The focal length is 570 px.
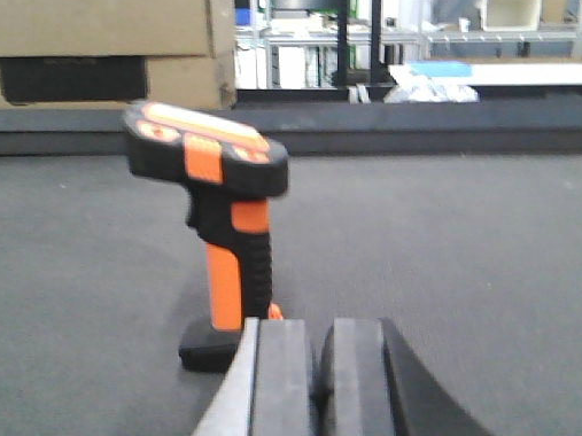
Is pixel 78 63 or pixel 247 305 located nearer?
pixel 247 305

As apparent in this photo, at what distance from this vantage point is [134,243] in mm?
631

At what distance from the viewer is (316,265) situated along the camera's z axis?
56.5 cm

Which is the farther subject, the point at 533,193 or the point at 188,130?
the point at 533,193

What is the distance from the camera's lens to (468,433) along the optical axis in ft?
0.27

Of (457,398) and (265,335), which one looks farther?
(457,398)

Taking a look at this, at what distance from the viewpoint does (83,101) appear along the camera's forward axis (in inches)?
39.59

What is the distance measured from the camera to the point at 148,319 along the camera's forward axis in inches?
18.94

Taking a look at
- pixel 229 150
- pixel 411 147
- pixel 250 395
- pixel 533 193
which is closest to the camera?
pixel 250 395

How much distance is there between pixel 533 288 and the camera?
50.2 cm

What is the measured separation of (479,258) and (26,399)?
0.41 meters

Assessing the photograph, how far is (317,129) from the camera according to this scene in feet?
3.13

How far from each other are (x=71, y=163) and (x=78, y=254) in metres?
0.39

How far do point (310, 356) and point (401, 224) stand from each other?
56.6 centimetres

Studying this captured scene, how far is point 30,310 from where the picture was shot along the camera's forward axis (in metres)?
0.50

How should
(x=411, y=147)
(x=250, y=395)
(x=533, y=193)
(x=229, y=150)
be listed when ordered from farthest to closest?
(x=411, y=147) → (x=533, y=193) → (x=229, y=150) → (x=250, y=395)

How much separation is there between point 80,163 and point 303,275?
0.56 meters

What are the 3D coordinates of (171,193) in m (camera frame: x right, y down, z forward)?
(-0.164, -0.034, 0.793)

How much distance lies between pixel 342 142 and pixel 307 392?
88.0cm

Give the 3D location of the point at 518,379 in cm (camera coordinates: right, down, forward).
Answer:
(15.6, 11.1, 38.7)

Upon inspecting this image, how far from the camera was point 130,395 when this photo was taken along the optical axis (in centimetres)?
39.0

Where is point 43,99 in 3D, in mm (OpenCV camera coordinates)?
(-425, -205, 1005)

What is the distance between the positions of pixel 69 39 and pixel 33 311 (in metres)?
0.61
